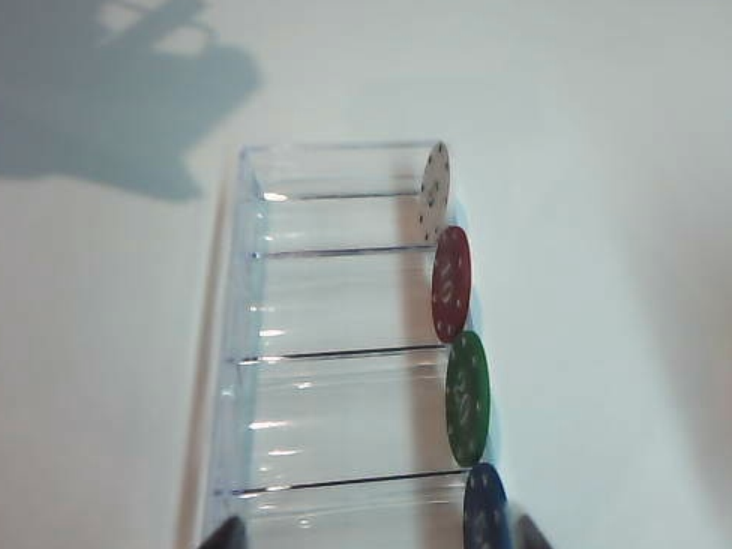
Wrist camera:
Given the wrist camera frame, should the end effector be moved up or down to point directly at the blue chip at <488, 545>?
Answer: Down
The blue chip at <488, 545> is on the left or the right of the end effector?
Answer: Right
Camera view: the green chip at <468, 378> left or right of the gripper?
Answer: Right
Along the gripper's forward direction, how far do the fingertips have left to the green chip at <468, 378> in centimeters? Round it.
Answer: 8cm
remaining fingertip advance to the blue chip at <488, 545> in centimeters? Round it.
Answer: 4cm
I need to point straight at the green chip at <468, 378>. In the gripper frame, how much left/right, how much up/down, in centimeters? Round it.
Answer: Right: 1cm, down: 5cm
